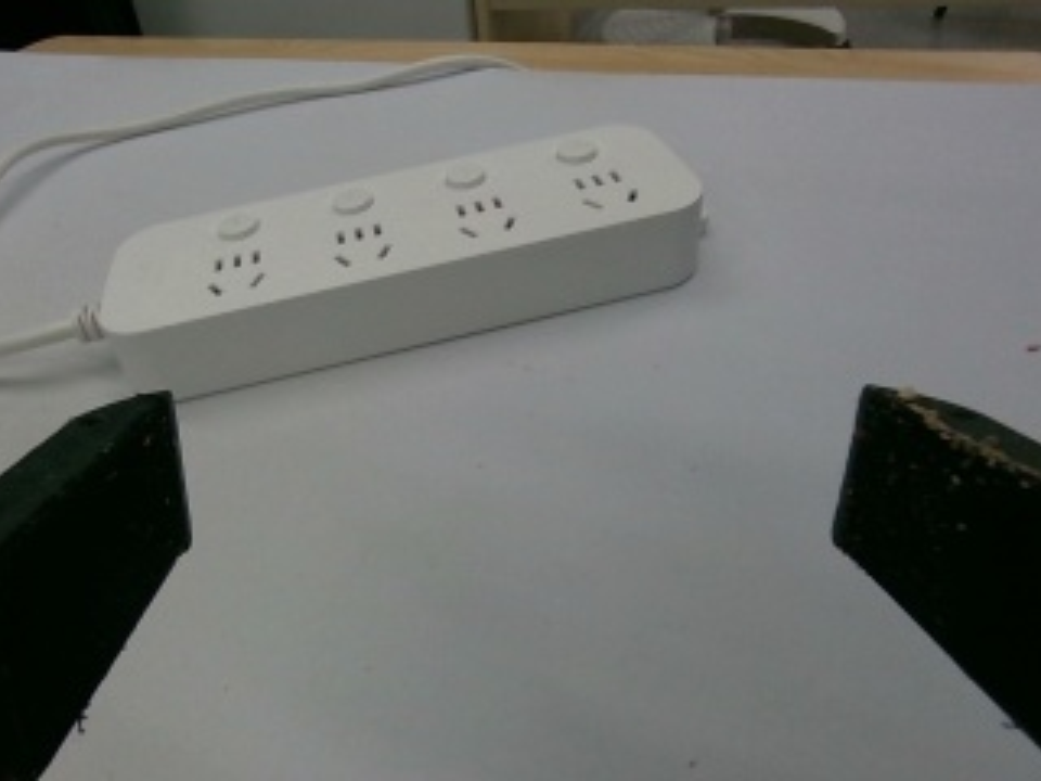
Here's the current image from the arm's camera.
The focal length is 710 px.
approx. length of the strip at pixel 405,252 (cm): 20.0
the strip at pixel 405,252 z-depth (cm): 22.8
